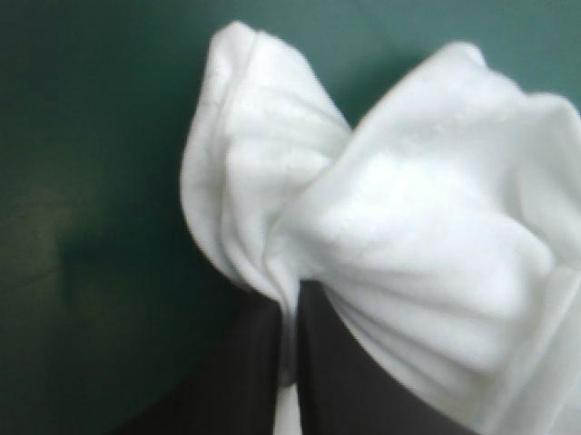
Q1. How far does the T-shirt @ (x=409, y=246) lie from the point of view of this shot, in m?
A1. Around 0.11 m.

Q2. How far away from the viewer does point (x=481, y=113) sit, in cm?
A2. Around 11 cm.

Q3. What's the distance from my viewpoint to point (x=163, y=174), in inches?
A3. Around 4 in.

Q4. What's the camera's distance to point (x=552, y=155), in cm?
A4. Around 11 cm.

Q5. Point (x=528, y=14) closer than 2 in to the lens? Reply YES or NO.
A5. NO.

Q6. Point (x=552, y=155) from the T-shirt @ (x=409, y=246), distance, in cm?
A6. Around 4 cm.

